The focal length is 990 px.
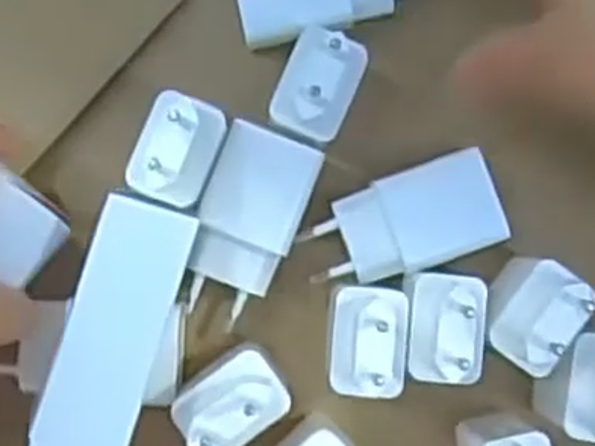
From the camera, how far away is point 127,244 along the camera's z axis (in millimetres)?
340

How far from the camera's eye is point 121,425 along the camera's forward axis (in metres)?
0.34

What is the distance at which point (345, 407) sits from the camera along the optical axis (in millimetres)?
410

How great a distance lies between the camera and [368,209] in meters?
0.39

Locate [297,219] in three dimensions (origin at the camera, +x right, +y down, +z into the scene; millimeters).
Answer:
(0, -1, 391)

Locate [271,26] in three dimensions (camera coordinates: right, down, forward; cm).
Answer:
(-1.0, -7.8, 38.8)

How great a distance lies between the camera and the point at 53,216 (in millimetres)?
367

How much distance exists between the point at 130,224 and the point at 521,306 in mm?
144

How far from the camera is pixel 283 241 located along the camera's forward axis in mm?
388

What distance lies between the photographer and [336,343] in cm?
37.0

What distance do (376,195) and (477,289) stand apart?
0.177ft

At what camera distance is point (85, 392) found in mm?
341

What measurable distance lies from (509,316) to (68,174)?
18.4cm

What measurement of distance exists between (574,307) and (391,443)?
104 mm

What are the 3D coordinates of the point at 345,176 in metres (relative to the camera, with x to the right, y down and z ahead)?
(0.020, -0.020, 0.416)

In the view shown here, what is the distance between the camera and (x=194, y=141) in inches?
14.04

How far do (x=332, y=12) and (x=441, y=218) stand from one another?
92mm

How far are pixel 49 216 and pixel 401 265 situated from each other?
13.6 centimetres
